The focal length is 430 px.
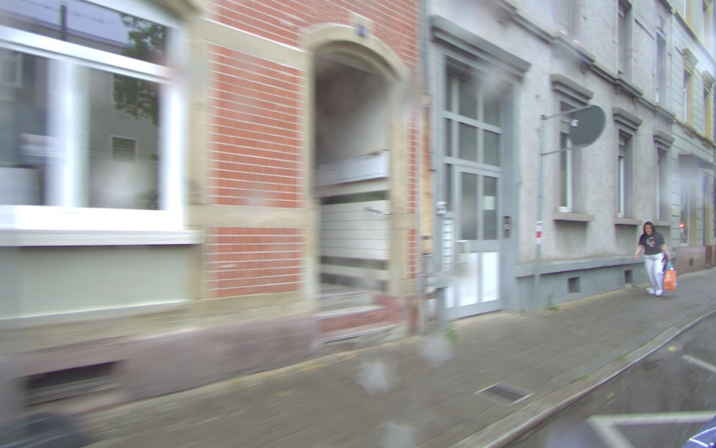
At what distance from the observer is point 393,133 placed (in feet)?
17.5

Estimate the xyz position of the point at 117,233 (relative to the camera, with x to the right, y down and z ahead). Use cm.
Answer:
(-180, 7, 320)

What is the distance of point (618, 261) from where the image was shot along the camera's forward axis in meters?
9.60

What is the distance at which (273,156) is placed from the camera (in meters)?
4.09

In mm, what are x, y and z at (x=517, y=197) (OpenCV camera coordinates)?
(2622, -421, 6984)

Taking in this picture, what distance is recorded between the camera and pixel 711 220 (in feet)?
54.3

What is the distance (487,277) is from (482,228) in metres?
0.84

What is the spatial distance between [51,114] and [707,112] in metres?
20.6

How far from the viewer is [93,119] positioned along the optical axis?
7.24 meters

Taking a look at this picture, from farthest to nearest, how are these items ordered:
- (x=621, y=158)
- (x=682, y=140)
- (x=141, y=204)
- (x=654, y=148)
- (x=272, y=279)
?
(x=682, y=140) > (x=654, y=148) > (x=621, y=158) > (x=272, y=279) > (x=141, y=204)

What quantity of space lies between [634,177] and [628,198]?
0.55 metres

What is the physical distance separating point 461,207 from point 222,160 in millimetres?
3760

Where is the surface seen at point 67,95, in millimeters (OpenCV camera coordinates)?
(-2210, -940, 3273)

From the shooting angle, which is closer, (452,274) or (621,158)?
(452,274)

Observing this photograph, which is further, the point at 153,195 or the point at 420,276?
the point at 420,276

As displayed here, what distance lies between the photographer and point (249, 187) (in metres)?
3.94

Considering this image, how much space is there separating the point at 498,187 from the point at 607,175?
391 centimetres

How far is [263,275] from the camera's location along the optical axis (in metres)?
4.00

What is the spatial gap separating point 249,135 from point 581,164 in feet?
24.2

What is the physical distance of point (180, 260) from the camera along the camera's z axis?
140 inches

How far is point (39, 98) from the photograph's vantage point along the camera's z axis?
6800 mm

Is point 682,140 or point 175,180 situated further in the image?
point 682,140

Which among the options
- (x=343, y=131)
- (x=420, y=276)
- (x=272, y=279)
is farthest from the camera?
(x=343, y=131)
